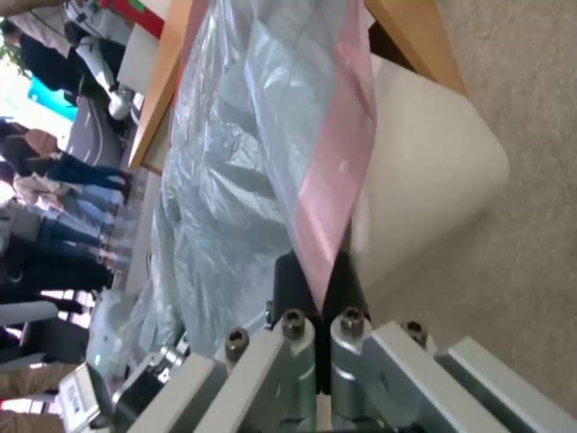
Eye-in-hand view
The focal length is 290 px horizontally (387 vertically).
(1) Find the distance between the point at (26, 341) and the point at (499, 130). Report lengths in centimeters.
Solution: about 222.7cm
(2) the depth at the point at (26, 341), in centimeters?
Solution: about 162.2cm
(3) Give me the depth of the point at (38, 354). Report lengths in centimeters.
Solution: about 164.9cm
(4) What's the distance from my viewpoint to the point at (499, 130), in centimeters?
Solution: about 44.9cm
